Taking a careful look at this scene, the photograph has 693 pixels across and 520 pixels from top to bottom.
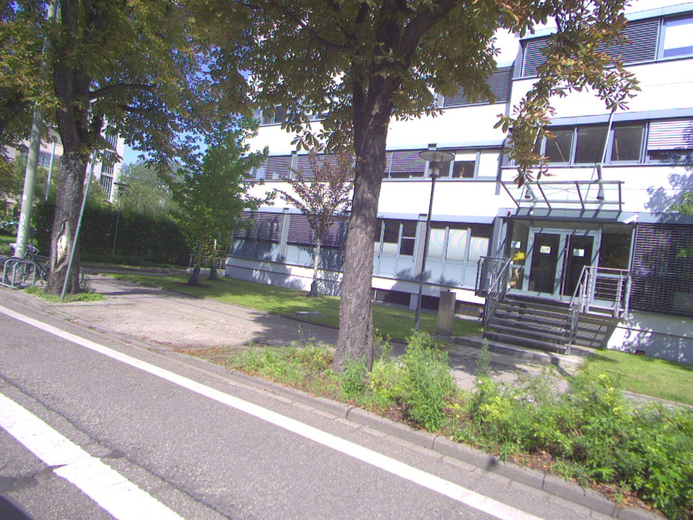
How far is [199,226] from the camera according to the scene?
17079 mm

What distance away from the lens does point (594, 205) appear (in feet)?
43.3

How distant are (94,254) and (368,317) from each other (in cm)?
2386

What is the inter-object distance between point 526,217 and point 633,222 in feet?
10.4

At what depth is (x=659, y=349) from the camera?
12.0m

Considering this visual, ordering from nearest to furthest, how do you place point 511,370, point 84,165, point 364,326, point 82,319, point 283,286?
point 364,326 → point 511,370 → point 82,319 → point 84,165 → point 283,286

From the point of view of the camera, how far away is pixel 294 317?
11694 mm

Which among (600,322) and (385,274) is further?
(385,274)

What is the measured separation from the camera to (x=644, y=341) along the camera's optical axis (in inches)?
482

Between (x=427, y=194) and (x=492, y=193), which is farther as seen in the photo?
(x=427, y=194)

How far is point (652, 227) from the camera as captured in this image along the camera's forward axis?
12515 millimetres

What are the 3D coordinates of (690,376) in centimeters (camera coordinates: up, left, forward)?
(-243, -743, 880)

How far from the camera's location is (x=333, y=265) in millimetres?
21311

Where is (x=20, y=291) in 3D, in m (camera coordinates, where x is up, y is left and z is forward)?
(-0.73, 7.76, 10.61)

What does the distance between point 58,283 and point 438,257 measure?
522 inches

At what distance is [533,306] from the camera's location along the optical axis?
14.1 meters

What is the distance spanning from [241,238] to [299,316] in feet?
48.6

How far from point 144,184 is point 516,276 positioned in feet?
203

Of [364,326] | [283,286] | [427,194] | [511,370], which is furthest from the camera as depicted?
[283,286]

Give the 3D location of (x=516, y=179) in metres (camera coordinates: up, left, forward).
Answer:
(0.91, -2.00, 4.95)

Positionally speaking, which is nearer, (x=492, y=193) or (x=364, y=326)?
(x=364, y=326)

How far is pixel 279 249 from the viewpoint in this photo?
23.5 m

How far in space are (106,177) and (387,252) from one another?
6683 centimetres
